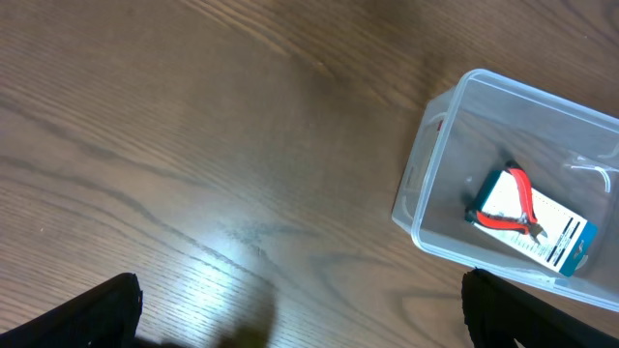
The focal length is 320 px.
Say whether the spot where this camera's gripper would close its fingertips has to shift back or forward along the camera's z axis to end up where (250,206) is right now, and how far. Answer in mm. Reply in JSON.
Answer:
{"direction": "forward", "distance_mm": 284}

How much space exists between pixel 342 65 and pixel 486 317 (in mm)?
347

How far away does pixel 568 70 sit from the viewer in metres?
0.413

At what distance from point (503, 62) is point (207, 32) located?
0.374m

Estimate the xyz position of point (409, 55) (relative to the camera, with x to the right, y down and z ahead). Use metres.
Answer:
(0.122, -0.150, 0.391)

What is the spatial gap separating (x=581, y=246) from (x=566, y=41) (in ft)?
0.880

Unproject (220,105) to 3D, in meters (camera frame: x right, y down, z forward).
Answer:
(-0.108, -0.082, 0.371)

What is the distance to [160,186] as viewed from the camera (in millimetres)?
368

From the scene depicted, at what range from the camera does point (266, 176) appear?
1.246ft

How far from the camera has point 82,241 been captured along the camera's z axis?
36.2 centimetres

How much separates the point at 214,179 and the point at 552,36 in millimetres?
473

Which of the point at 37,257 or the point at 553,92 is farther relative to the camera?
the point at 553,92

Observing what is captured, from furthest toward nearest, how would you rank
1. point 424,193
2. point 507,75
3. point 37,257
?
point 507,75 → point 37,257 → point 424,193

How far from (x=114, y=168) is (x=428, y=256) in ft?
1.307

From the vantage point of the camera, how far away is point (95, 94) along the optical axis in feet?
1.171

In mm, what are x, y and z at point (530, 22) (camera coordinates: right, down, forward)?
(285, -199, 405)

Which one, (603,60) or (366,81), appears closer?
(366,81)

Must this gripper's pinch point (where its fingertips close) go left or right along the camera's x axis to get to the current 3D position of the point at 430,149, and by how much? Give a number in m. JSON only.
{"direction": "right", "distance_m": 0.125}

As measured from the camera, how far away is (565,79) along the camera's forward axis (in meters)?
0.413

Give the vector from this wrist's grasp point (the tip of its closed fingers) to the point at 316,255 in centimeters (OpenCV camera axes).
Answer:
(0.7, 6.6, 29.4)

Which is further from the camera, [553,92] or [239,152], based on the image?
[553,92]

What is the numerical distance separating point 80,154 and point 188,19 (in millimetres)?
199

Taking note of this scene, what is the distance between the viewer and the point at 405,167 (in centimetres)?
39.5

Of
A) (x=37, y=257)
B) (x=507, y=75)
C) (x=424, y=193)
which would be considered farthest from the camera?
(x=507, y=75)

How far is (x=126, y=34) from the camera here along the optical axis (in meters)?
0.358

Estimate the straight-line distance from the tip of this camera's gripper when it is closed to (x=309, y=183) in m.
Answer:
0.291

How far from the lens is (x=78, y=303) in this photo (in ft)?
0.237
